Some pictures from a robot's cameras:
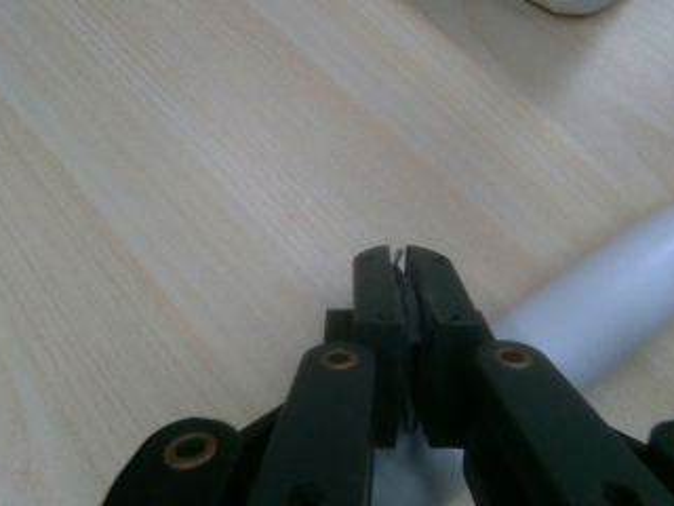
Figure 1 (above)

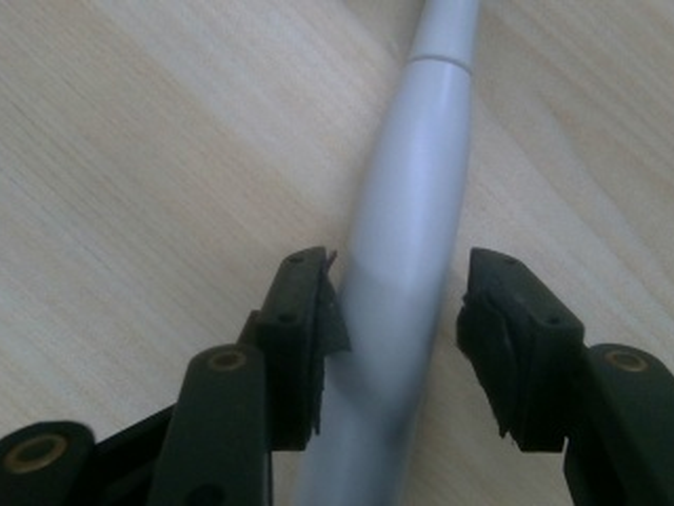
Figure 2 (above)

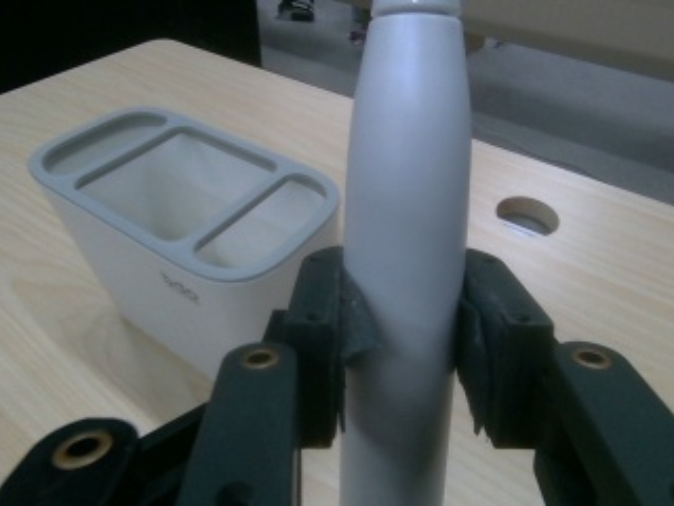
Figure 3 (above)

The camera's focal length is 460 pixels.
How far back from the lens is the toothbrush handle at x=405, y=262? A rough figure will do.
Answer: About 8 cm
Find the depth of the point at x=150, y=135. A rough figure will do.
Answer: About 24 cm
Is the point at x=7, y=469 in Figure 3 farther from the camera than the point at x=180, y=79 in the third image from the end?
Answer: Yep
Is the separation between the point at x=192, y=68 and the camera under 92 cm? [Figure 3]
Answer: Yep
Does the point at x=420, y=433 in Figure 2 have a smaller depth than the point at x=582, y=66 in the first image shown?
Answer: Yep
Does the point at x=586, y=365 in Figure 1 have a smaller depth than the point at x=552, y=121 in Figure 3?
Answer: Yep
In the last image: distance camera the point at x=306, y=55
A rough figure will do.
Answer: About 222 cm
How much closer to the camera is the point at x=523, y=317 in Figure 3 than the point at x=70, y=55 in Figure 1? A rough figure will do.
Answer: 7 cm
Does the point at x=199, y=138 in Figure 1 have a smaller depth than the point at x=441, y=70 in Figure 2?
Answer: Nope
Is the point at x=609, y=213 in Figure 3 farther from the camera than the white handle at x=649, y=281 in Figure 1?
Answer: Yep
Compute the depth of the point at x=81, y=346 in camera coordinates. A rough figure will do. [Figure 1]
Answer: About 12 cm
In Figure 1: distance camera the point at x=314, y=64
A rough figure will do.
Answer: About 15 cm
